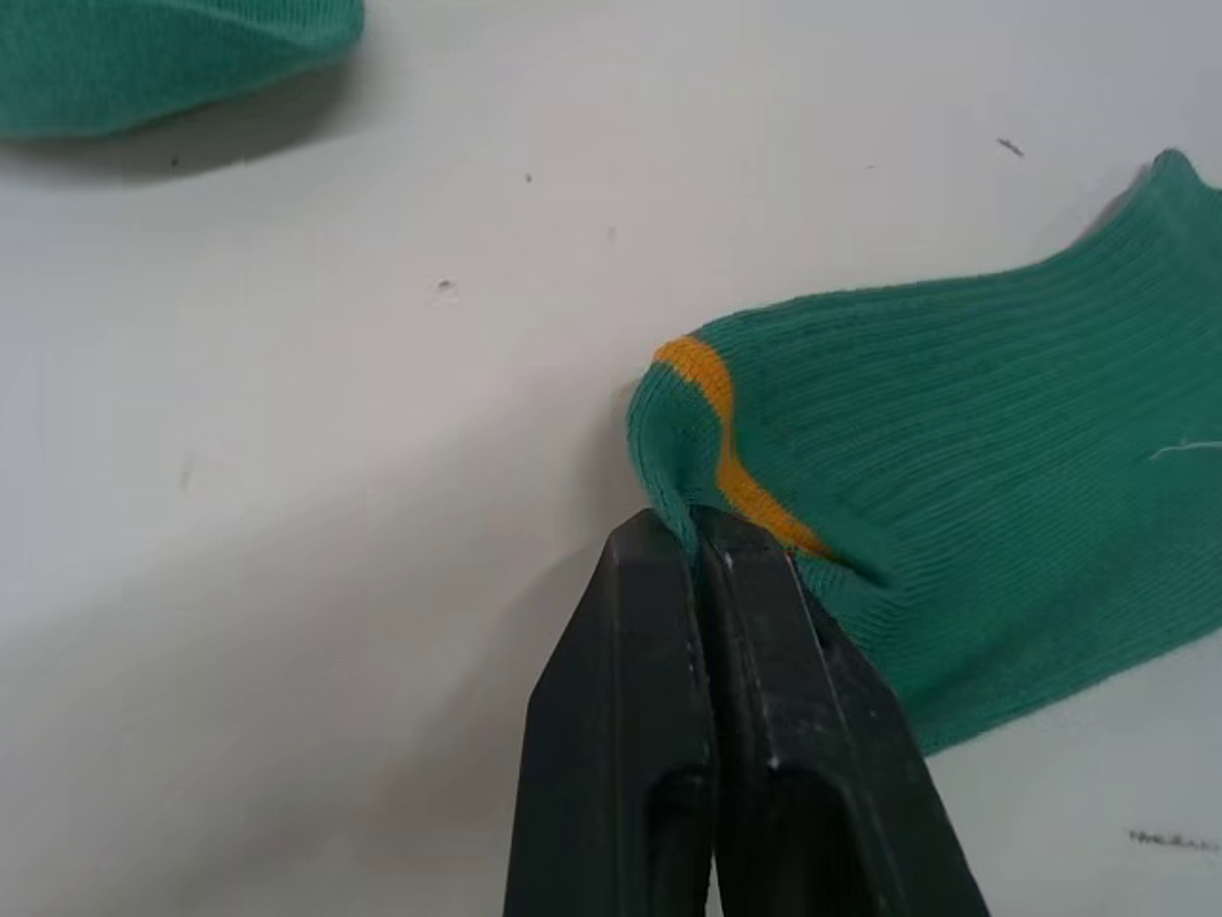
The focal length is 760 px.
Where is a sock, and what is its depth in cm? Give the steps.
Location: (978, 457)
Endpoints: (910, 285), (1064, 696)
Apparent span = sqrt((1064 - 910)^2 + (696 - 285)^2) = 439 px
Physical span: about 6.8 cm
Depth = focal length * physical span / apparent span = 760 * 6.8 / 439 = 11.8 cm
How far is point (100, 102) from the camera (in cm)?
10.4
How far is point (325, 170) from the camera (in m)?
0.128
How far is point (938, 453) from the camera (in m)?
0.119
